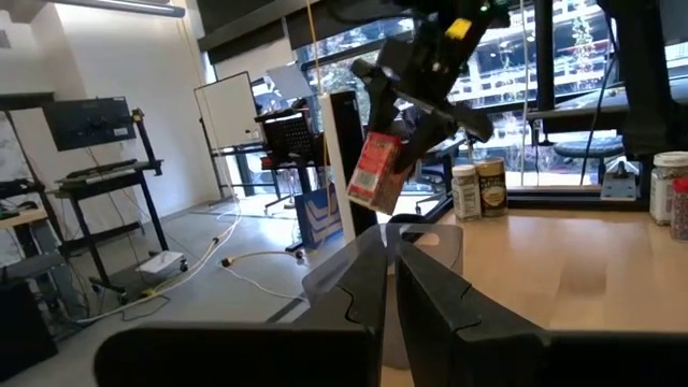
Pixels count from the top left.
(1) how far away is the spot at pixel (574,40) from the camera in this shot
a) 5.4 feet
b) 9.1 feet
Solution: b
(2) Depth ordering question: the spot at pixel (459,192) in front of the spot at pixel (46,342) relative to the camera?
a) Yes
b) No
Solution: a
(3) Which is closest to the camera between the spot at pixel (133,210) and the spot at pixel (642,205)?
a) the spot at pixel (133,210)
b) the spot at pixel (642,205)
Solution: b
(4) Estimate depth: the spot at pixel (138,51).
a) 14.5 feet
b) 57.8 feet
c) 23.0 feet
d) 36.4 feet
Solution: a
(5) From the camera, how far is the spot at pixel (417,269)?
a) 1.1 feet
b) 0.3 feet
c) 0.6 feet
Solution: b
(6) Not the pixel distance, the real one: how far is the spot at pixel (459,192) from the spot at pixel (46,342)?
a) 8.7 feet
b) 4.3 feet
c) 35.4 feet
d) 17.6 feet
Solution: a
